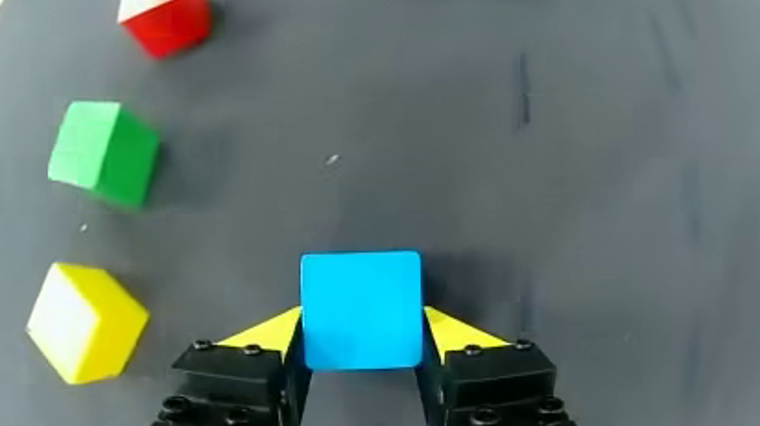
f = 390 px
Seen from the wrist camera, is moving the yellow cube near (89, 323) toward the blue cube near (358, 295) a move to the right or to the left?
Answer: Right
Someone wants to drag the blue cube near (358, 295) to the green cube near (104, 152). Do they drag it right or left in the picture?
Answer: Left
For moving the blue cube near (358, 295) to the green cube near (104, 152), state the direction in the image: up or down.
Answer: Up
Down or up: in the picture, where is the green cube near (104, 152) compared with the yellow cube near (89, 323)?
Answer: Up
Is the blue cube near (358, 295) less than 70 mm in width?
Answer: Yes
